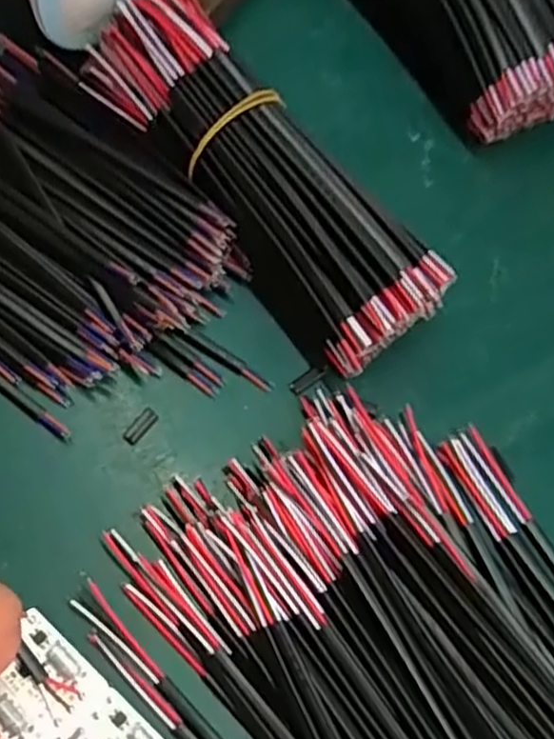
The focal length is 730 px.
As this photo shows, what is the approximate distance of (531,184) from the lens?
1.228 feet

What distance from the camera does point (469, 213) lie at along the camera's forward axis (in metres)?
0.362

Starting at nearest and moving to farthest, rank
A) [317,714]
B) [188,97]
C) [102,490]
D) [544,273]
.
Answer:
[317,714]
[102,490]
[188,97]
[544,273]

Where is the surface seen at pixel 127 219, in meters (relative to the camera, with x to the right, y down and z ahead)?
(-0.064, -0.060, 0.310)

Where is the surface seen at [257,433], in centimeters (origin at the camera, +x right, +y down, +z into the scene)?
(-0.9, 2.7, 29.2)

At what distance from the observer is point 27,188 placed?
307 millimetres

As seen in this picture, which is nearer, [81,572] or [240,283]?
[81,572]

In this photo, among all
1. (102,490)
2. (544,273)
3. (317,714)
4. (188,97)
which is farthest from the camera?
(544,273)

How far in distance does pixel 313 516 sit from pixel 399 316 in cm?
8.4

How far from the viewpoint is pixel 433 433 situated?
304 mm

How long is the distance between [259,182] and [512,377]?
133 millimetres

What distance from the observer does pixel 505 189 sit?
1.216ft

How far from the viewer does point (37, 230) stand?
0.978 feet

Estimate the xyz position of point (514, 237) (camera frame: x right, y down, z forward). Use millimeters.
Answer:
(102, -54, 359)

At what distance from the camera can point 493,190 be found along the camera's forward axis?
1.215 ft

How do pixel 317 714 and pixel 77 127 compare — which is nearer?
pixel 317 714

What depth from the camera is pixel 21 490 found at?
10.40 inches

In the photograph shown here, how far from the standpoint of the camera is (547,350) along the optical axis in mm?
338

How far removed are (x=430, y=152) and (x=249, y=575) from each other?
22.2cm

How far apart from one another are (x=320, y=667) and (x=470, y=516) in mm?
87

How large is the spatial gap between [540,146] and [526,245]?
5.6cm

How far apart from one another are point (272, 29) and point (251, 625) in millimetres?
289

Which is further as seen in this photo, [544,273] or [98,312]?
[544,273]
